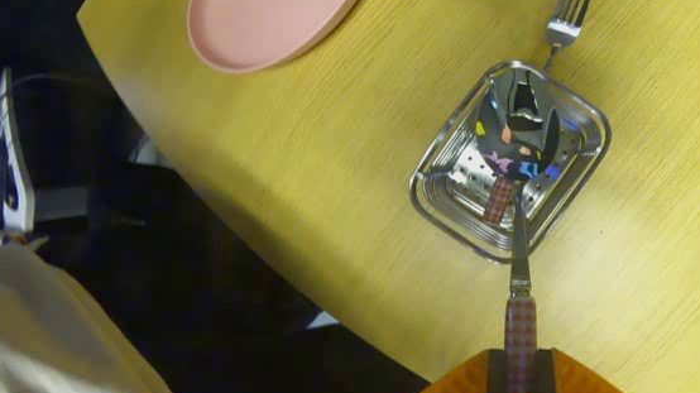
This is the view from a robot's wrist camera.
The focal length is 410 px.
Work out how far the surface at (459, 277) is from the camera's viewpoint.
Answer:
30.0 cm
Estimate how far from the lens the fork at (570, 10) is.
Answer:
24.4 cm
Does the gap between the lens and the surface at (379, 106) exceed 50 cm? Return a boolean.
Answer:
False
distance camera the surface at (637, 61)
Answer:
23.0 cm
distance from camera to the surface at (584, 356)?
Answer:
26.2 cm
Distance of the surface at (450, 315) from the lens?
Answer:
30.7 cm
